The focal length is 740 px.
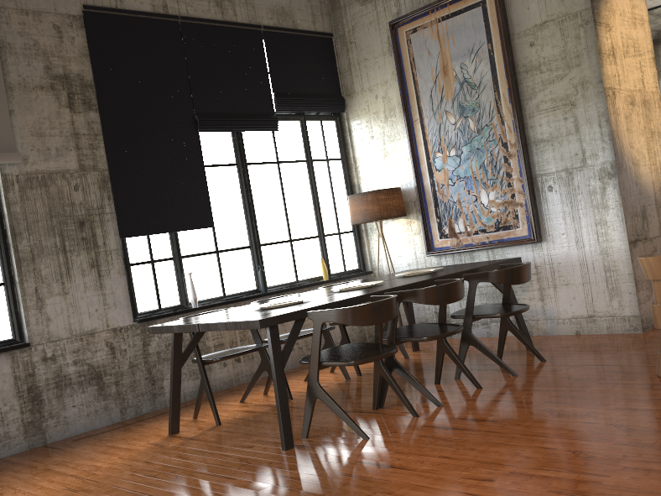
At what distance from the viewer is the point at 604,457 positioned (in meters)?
4.30

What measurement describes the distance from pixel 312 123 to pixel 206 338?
11.3 feet

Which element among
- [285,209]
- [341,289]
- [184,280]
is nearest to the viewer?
[341,289]

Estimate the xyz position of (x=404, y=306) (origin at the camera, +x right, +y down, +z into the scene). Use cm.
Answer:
(100, 79, 1001)

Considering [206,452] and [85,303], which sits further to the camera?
[85,303]

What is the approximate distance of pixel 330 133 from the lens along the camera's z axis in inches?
412

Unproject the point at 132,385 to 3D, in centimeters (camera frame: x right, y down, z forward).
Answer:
(-210, 145, 781)

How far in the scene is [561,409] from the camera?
5.48 metres

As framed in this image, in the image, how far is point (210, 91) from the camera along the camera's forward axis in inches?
353

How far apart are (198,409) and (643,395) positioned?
3.97m

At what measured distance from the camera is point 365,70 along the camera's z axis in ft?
33.7

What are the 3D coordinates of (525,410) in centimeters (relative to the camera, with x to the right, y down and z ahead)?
(146, 122, 559)

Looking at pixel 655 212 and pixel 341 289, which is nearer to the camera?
pixel 341 289

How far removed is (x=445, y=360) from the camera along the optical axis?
822 cm

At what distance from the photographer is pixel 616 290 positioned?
8.11m

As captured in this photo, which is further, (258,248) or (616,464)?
(258,248)

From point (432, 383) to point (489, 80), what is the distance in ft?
12.6

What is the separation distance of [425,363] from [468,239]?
191cm

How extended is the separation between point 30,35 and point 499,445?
5.96 metres

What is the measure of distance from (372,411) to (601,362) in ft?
7.20

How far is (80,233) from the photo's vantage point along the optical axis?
760 centimetres

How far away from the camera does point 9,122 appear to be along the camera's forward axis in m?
7.18

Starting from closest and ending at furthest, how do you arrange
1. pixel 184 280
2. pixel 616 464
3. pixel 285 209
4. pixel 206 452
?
pixel 616 464, pixel 206 452, pixel 184 280, pixel 285 209
